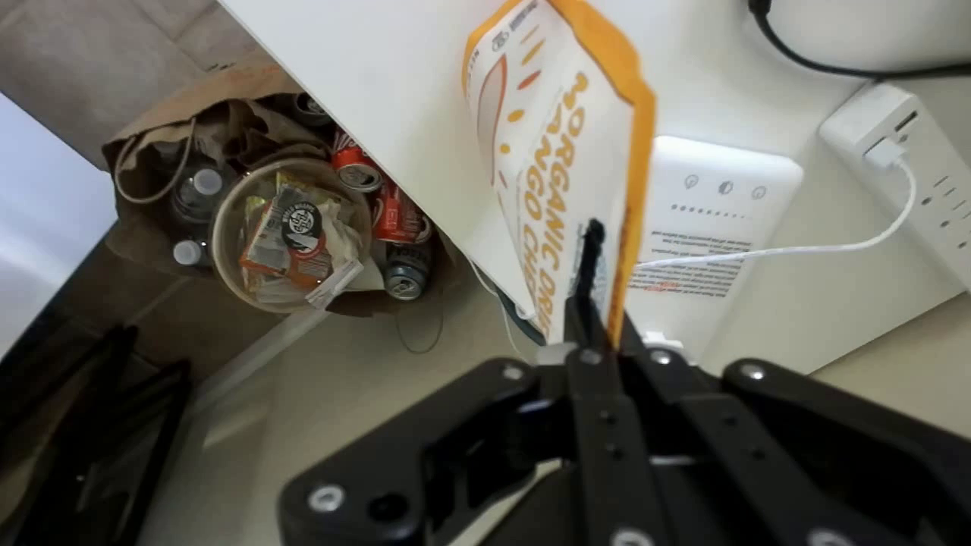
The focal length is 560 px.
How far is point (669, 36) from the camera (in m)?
0.296
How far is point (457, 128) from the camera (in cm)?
31.2
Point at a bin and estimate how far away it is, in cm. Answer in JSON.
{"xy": [361, 215], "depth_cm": 73.4}
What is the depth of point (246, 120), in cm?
61.8
